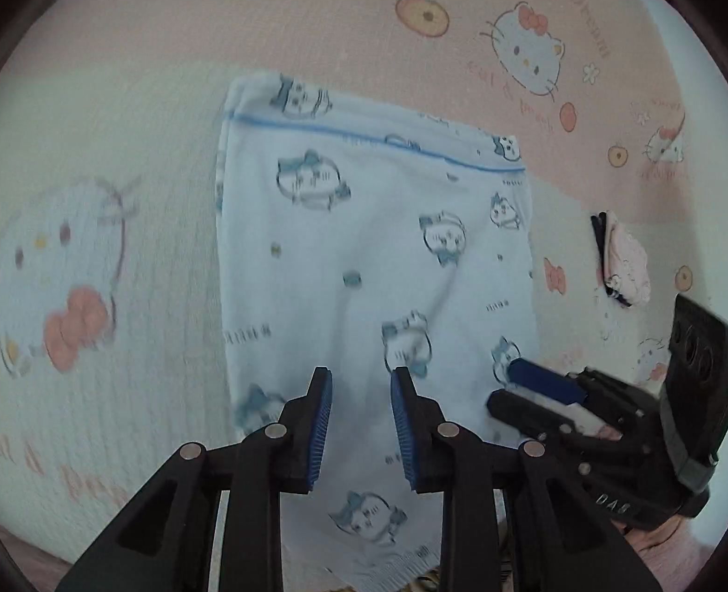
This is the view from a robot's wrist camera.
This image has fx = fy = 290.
Operator: Say the depth of the point at (201, 222). In cm, please.
Robot: 12.4 cm
Operator: Estimate the distance from the camera to the point at (535, 389). In cm, please.
Robot: 17.1 cm
Operator: For this image, determine the depth of the point at (163, 341). In cm, please.
Robot: 11.0 cm
Operator: Compute the depth of the point at (143, 410) in camera coordinates. In cm, please.
Robot: 9.9 cm
Operator: What's the z-distance of the point at (164, 414) from the camera in cm?
Robot: 10.4 cm
Operator: Quick one: the point at (304, 438) nearer the lens than the point at (201, 353)?
Robot: Yes
Operator: how far apart the point at (304, 438) and the point at (535, 389)
In cm, please.
Robot: 17.4 cm
